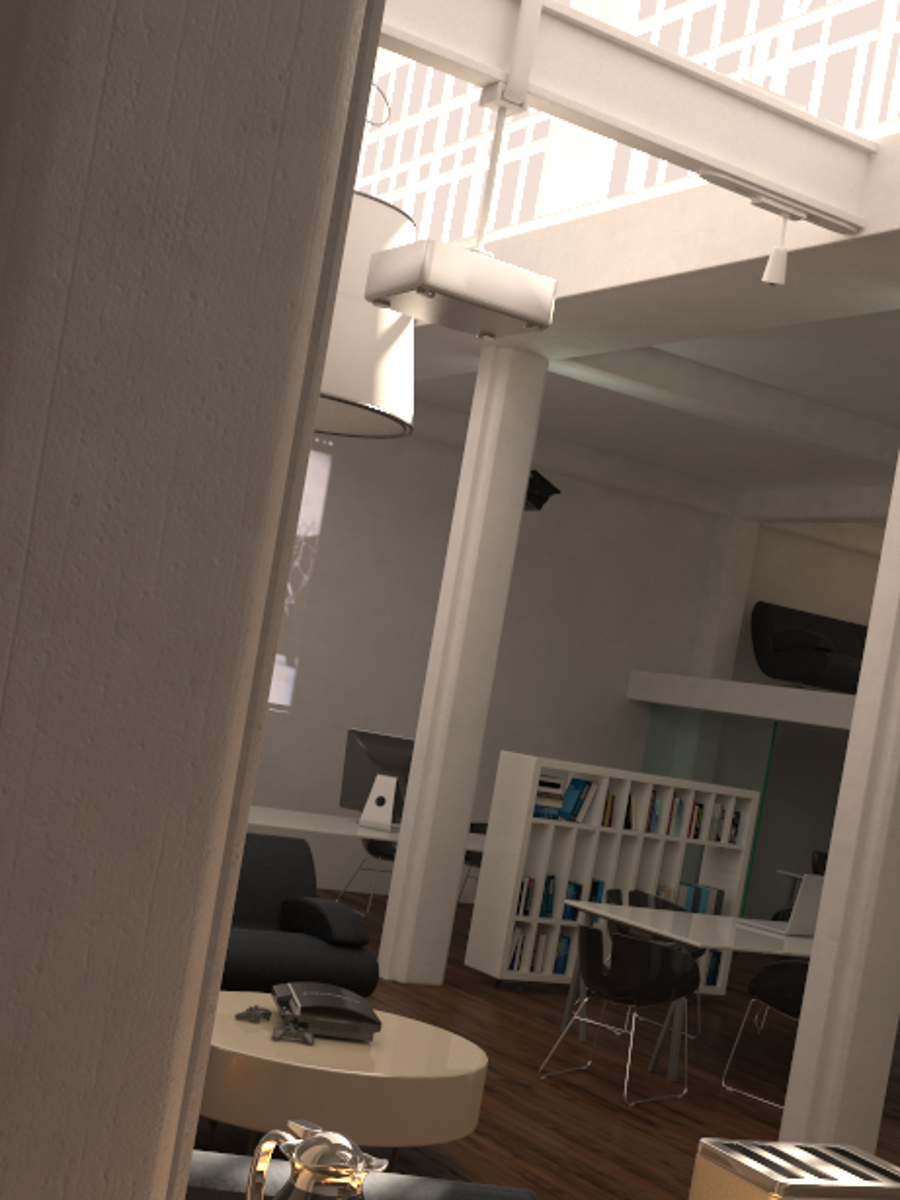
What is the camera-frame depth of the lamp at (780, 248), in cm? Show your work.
Edges: (789, 219), (768, 285)
True span parallel to the image plane ≈ 35.6 cm
Apparent span = √((789 − 768)² + (285 − 219)²) = 69 px
Focal length ≈ 1730 px
Distance = focal length × true span / apparent span = 1730 × 35.6 / 69 = 892.6 cm
